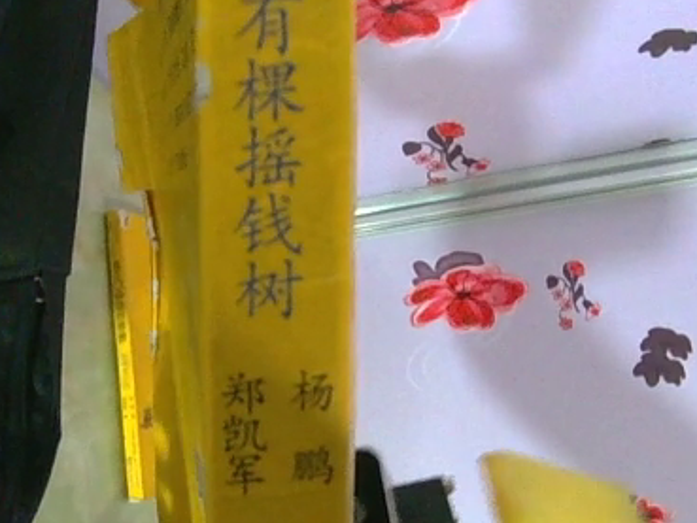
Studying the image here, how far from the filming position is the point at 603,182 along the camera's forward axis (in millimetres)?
764

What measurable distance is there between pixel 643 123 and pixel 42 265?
1.861ft

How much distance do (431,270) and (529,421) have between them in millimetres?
184

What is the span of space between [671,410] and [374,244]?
332mm

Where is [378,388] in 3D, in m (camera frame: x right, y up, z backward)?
(0.030, -0.131, -0.765)

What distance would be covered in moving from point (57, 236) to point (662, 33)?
48.0 cm

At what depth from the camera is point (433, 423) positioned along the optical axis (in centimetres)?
73.6

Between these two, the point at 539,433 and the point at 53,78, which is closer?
the point at 53,78

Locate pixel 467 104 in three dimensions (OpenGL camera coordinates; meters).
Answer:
(0.101, 0.134, -0.670)

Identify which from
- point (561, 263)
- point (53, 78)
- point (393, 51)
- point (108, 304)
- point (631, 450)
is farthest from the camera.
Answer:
point (561, 263)

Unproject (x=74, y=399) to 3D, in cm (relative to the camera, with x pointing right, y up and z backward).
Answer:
(-17.7, -8.9, -46.0)

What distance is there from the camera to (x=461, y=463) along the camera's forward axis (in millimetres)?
716

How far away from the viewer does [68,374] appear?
457mm

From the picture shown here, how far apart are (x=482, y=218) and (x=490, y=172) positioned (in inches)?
1.91

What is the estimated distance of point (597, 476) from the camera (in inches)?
26.85

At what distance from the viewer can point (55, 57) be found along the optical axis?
349 millimetres

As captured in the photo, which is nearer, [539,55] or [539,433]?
[539,55]

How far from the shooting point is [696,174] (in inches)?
29.44

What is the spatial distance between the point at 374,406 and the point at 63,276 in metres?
0.46

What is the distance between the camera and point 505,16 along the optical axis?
57.2cm

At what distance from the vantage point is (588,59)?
626 millimetres

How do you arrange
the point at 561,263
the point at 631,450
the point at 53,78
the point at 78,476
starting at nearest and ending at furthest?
the point at 53,78 < the point at 78,476 < the point at 631,450 < the point at 561,263

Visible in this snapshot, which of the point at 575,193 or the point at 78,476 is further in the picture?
the point at 575,193
